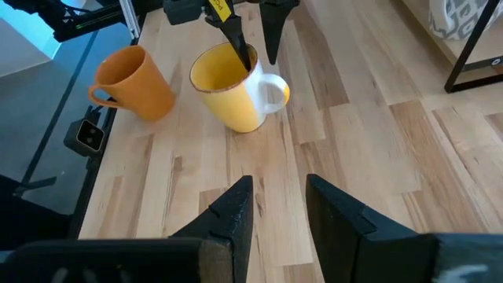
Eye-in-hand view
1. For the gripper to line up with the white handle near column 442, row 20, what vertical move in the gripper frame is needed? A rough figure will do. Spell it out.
Eight centimetres up.
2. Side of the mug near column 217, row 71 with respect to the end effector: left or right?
Left.
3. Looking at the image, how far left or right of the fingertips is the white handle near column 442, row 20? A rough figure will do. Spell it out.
Twenty centimetres to the right.
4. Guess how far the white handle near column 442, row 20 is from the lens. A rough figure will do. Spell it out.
Twenty-eight centimetres.
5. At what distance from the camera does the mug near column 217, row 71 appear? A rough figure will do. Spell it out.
Thirty-three centimetres.
